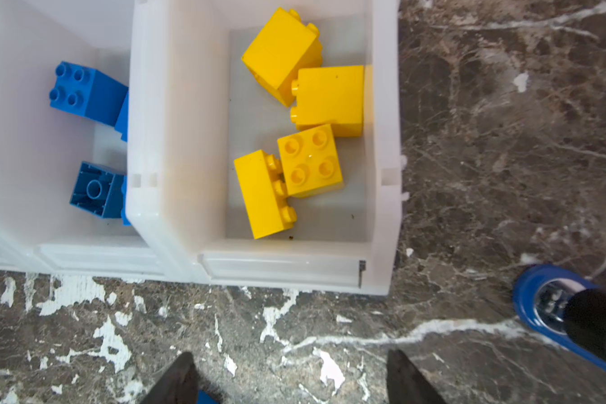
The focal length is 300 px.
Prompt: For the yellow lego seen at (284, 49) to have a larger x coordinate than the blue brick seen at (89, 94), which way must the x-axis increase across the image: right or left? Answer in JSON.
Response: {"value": "right"}

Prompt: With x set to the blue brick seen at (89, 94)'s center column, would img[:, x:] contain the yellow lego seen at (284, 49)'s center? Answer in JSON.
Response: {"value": "yes"}

